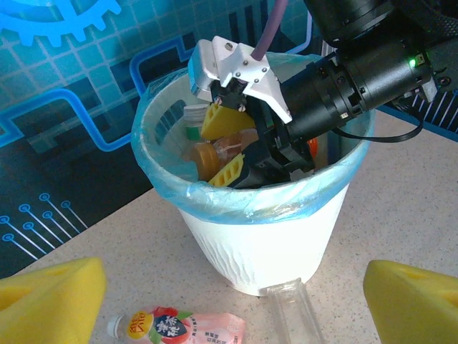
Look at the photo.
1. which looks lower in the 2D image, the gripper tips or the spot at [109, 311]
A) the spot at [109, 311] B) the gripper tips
A
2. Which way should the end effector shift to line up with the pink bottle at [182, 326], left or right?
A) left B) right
A
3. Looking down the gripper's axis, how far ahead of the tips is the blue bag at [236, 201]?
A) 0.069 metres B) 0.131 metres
B
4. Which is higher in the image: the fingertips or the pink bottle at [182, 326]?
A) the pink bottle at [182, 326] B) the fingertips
B
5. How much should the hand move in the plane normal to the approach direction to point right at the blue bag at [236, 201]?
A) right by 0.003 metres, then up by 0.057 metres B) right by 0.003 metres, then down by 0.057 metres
B
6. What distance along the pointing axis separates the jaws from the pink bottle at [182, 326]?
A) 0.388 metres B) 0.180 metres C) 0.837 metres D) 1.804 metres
B
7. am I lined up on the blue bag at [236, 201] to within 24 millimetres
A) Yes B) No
B
